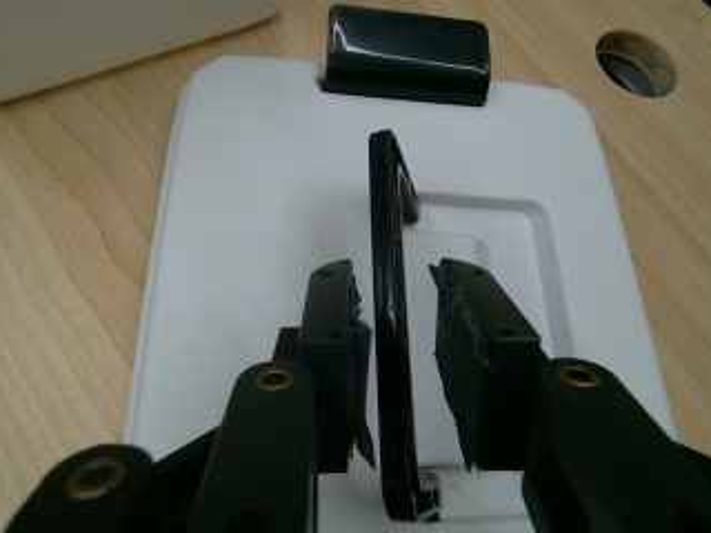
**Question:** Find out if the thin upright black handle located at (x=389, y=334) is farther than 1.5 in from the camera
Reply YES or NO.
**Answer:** YES

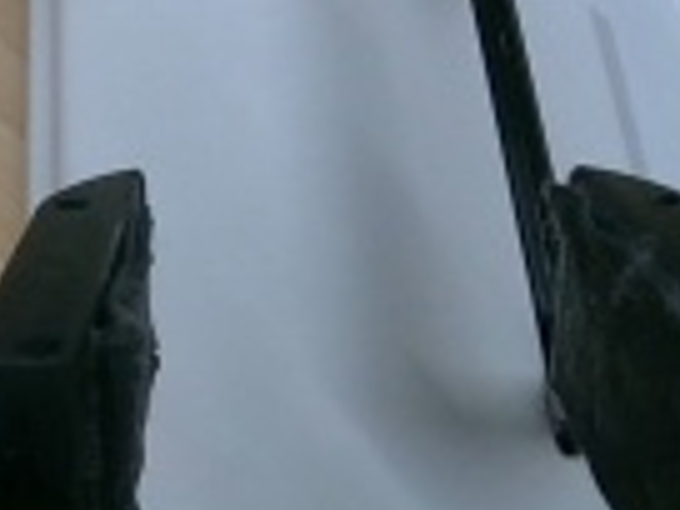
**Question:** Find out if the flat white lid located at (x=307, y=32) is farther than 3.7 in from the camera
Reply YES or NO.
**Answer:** YES

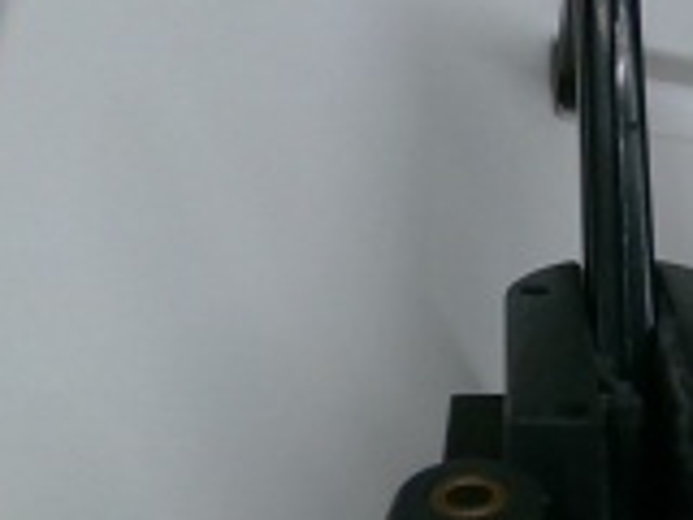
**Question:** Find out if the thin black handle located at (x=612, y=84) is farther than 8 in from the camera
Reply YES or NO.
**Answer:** NO

